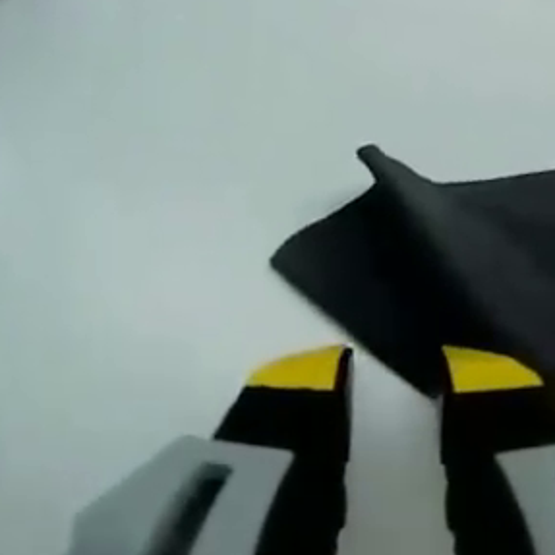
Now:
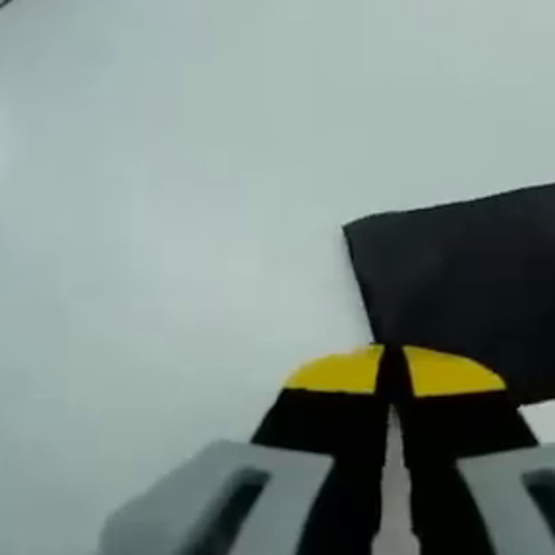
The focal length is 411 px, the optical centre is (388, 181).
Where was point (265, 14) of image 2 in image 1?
[167, 35]
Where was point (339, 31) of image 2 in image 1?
[222, 51]
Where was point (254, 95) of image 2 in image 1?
[125, 114]
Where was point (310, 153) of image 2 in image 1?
[150, 168]
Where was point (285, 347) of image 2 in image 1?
[81, 344]
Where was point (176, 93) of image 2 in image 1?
[68, 112]
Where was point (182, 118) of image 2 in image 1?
[65, 135]
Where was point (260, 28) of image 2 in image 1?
[156, 49]
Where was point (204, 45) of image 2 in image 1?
[105, 66]
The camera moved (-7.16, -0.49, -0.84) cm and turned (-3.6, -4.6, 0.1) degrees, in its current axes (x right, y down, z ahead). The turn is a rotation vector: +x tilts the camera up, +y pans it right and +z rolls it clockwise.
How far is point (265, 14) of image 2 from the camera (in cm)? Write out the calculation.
Same point in image 1: (167, 35)
Lens distortion: too large to triangulate
Depth ≈ 35.6 cm
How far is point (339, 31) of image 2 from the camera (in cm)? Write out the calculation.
Same point in image 1: (222, 51)
Lens distortion: too large to triangulate
Depth ≈ 31.7 cm
